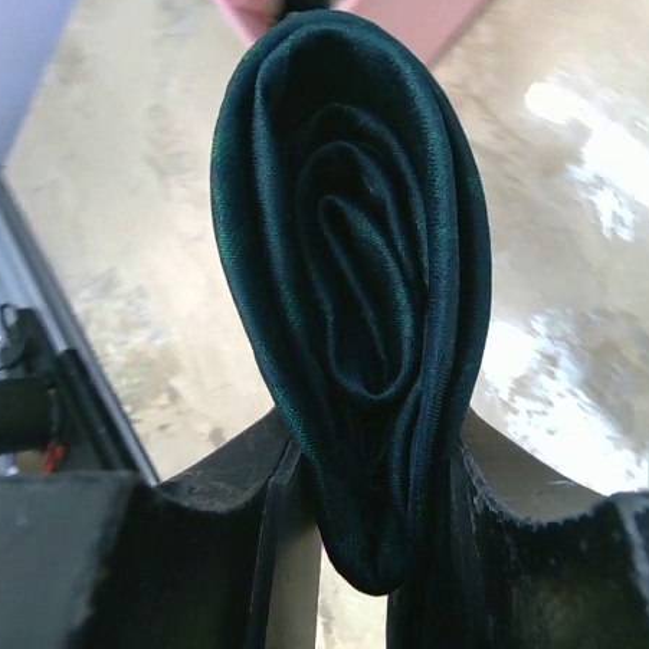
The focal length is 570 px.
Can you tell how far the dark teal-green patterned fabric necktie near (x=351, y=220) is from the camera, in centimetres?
The camera is 10.3 centimetres from the dark teal-green patterned fabric necktie near (x=351, y=220).
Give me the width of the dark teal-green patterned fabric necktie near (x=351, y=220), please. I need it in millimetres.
Around 43 millimetres across.
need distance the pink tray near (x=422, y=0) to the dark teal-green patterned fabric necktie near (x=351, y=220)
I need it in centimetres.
I'd say 20.0 centimetres.
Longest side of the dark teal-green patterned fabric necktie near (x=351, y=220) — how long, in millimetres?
I'd guess 78 millimetres.
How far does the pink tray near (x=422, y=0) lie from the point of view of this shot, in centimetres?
Roughly 25.7 centimetres.
